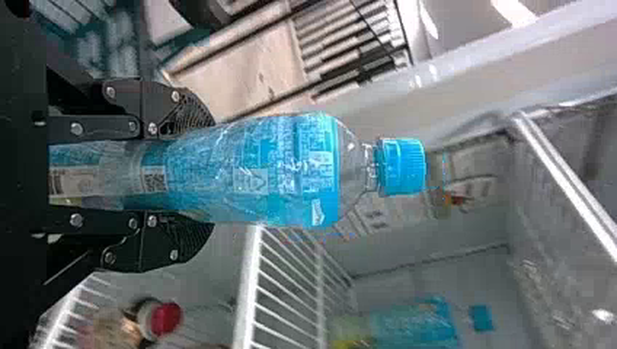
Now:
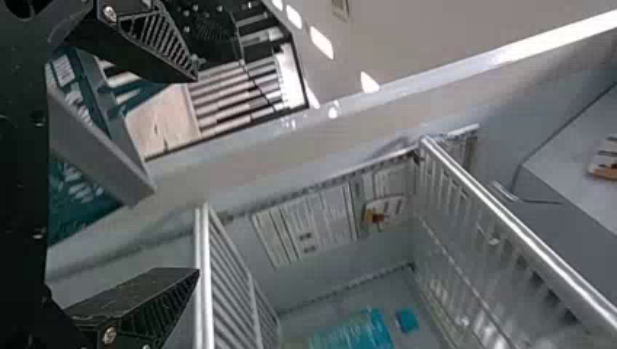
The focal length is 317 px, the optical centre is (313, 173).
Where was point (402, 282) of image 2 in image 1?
[493, 264]
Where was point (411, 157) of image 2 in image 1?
[501, 136]
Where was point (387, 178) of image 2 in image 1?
[472, 157]
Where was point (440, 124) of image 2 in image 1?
[548, 93]
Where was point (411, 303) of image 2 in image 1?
[501, 287]
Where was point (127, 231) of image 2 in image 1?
hidden
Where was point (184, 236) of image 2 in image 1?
hidden
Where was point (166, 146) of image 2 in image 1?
[272, 93]
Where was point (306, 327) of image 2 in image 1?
[380, 294]
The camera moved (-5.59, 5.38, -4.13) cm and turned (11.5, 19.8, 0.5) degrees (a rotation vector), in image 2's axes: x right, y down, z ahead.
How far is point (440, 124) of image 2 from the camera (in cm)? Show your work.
In image 1: (548, 93)
Lens distortion: small
Without the rotation = (548, 93) rotated by (-11.5, -19.8, -0.5) degrees = (404, 165)
Disparity in y = 165 − 124 = 41 px
Pixels from centre = 165 − 173 = -8 px
Depth = (focal length × move down − pixels from centre × move ahead) ÷ disparity = (317 × 5.38 − (-8) × (-4.13)) ÷ 41 = (1705.46 − 33.04) ÷ 41 = 1672.42 ÷ 41 = 40.8 cm
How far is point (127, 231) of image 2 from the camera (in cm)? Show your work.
In image 1: hidden, so can't triangulate
Estimated depth ≈ 37.7 cm
